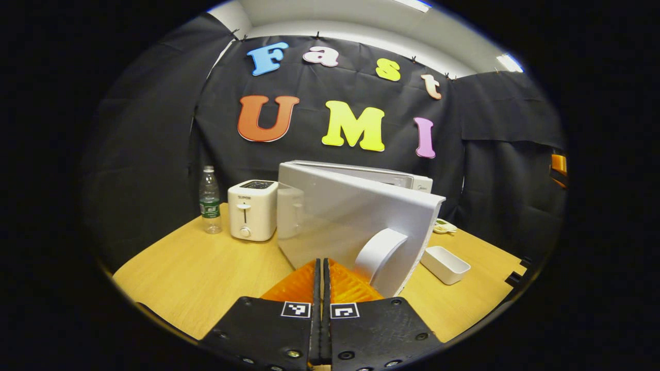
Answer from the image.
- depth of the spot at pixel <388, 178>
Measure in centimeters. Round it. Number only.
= 36
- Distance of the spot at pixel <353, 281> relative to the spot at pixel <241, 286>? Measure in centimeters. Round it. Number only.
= 25
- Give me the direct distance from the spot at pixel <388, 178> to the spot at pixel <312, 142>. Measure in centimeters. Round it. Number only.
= 52
